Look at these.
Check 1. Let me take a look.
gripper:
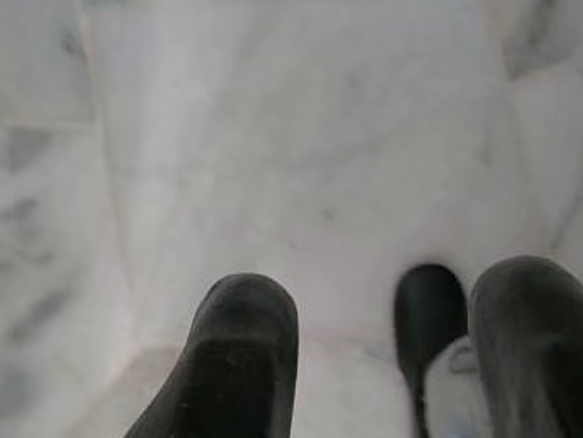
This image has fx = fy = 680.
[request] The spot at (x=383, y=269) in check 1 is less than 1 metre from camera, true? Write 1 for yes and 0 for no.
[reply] 1
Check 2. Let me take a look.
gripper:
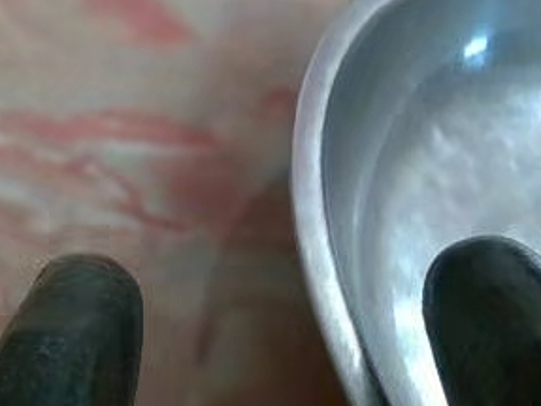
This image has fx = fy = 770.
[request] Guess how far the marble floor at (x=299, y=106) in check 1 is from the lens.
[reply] 0.630 metres
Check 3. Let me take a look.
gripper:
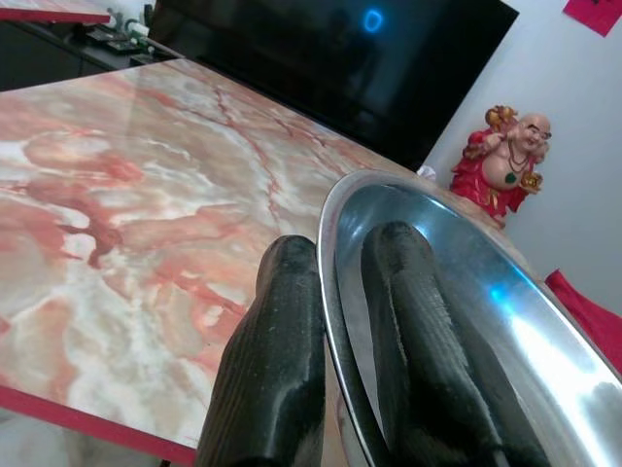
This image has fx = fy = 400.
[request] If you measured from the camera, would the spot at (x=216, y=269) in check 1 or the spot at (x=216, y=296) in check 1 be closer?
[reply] the spot at (x=216, y=296) in check 1
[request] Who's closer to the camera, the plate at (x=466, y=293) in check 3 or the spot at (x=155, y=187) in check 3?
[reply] the plate at (x=466, y=293) in check 3
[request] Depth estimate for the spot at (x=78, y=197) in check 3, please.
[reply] 0.335 metres
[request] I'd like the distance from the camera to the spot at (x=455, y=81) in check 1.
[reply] 0.617 metres
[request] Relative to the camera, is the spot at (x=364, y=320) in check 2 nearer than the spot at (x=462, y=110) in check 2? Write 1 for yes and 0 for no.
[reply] 1
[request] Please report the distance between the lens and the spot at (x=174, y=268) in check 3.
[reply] 0.319 metres
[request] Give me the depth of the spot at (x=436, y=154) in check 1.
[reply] 0.619 metres
